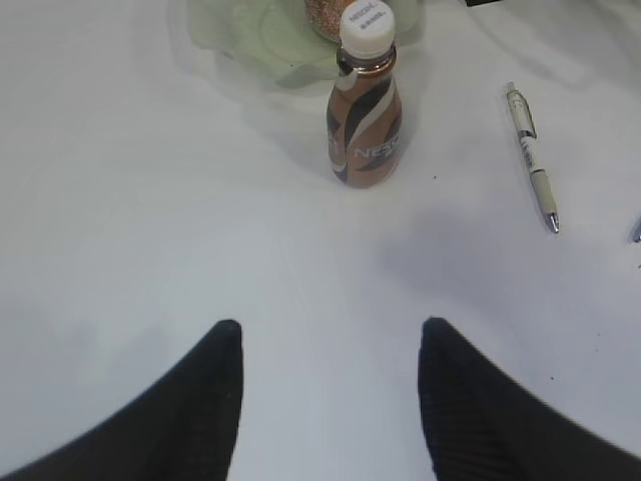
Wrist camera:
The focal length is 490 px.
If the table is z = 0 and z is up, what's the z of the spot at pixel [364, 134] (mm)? About 85 millimeters.
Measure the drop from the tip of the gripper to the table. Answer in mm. About 261 millimeters.
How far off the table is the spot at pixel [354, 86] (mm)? About 126 millimeters.
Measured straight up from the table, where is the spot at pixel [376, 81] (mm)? About 130 millimeters.
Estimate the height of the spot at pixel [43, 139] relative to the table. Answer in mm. About 0 millimeters.
